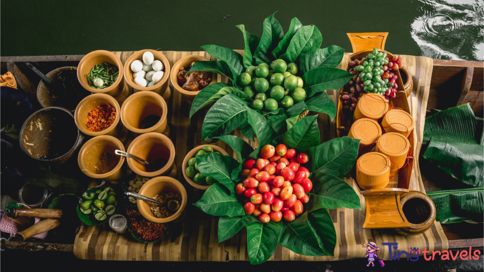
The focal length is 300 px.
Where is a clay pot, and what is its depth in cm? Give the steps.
Location: (50, 135)
Opposite edges: (19, 140), (80, 131)
Size in the image = sqrt((80 - 19)^2 + (140 - 131)^2) = 62 px
Physical size ≈ 18.6 cm
Depth = focal length * physical size / size in the image = 300 * 18.6 / 62 = 90.0 cm
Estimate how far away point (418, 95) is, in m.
0.996
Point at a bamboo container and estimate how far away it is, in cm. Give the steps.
Location: (372, 171)
Opposite edges: (367, 189), (378, 152)
Size in the image = sqrt((378 - 367)^2 + (189 - 152)^2) = 39 px
Physical size ≈ 10.4 cm
Depth = focal length * physical size / size in the image = 300 * 10.4 / 39 = 80.0 cm
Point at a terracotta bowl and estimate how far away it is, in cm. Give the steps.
Location: (93, 104)
Opposite edges: (79, 102), (127, 134)
Size in the image = sqrt((127 - 79)^2 + (134 - 102)^2) = 58 px
Physical size ≈ 16.9 cm
Depth = focal length * physical size / size in the image = 300 * 16.9 / 58 = 87.4 cm
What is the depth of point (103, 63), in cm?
96.4
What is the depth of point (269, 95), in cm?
83.0
